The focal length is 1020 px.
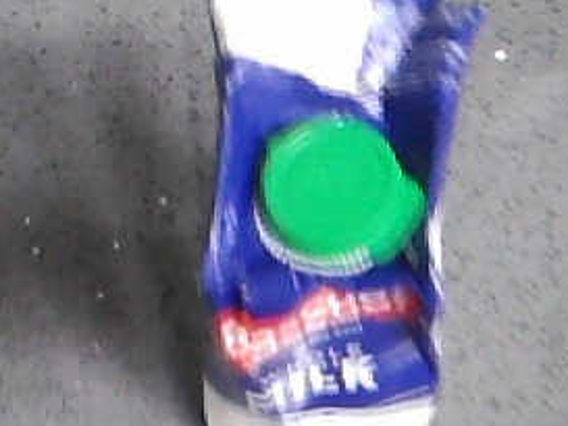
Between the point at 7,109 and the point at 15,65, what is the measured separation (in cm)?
2.3

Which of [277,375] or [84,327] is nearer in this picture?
[277,375]

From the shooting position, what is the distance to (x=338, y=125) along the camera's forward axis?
239mm

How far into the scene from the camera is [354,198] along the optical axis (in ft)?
0.762

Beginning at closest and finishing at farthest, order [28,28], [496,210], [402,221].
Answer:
[402,221]
[496,210]
[28,28]

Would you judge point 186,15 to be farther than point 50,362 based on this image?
Yes

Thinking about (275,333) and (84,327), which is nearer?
(275,333)

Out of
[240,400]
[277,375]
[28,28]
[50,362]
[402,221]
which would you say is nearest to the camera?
[402,221]

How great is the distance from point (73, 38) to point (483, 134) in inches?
7.65

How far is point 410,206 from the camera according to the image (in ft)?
0.764

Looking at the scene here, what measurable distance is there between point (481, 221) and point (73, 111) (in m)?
0.189

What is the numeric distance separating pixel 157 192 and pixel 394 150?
0.737 feet

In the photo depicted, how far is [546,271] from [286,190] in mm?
235

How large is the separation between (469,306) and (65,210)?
17.8cm

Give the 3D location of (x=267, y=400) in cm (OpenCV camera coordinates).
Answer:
(-0.5, 5.2, 28.0)

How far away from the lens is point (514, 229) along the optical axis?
44.7 cm

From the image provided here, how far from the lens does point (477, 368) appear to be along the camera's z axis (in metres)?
0.418

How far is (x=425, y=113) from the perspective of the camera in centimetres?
23.9

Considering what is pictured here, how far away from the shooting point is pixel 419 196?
23.4 centimetres

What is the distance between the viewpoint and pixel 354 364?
27.7 cm

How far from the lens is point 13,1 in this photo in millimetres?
493

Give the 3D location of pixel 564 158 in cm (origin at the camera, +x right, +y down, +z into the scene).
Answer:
(12.9, -2.5, 46.3)

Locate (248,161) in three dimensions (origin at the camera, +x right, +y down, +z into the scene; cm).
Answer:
(-0.8, -1.2, 24.0)
